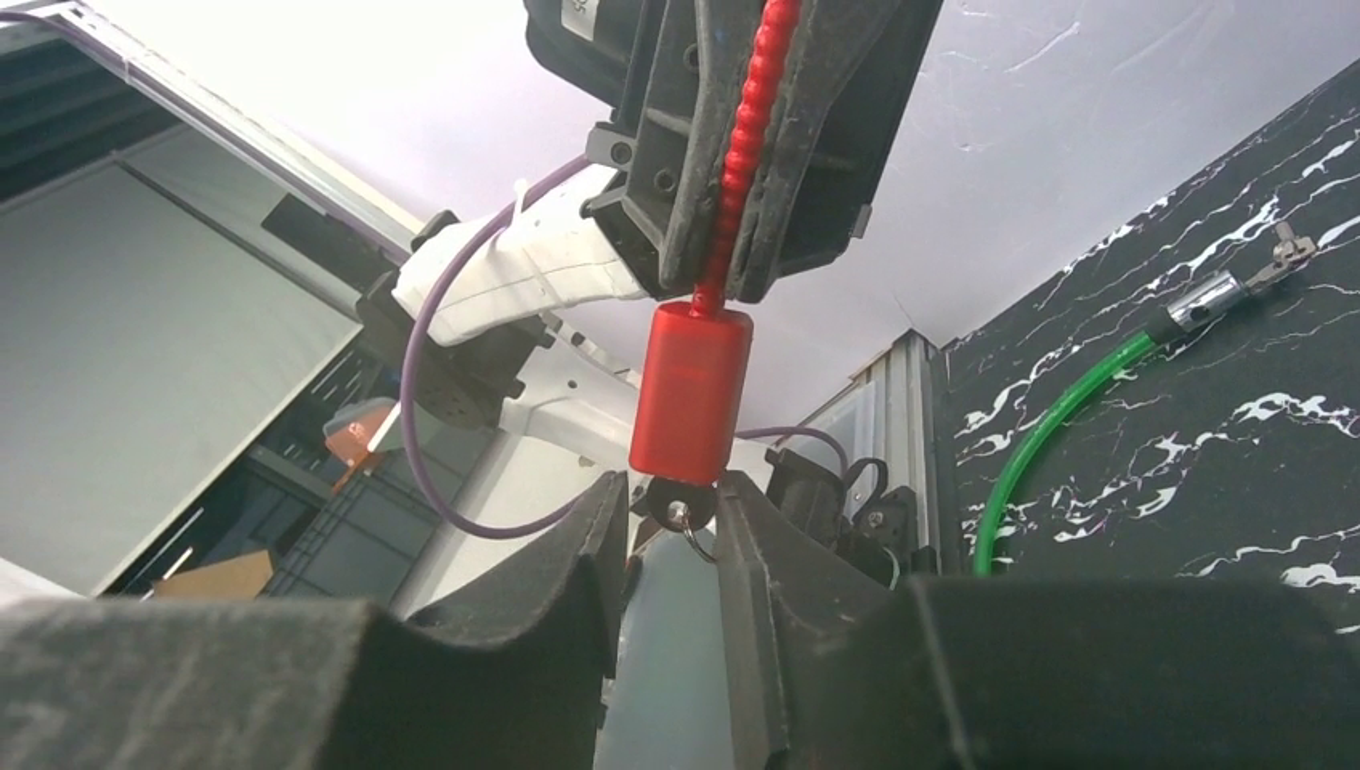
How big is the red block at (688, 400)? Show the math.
True span ≈ 3.1 cm
Edge pixels: (673, 480), (704, 318)
Span in pixels = √((704 − 673)² + (480 − 318)²) = 165 px
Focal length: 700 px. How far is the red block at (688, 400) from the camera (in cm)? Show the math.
Depth = focal length × true span / span in pixels = 700 × 3.1 / 165 = 13.2 cm
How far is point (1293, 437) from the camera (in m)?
0.36
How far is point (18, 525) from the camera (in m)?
2.23
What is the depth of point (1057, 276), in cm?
61.5
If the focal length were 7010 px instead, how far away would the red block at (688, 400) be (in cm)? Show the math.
Depth = focal length × true span / span in pixels = 7010 × 3.1 / 165 = 131.7 cm
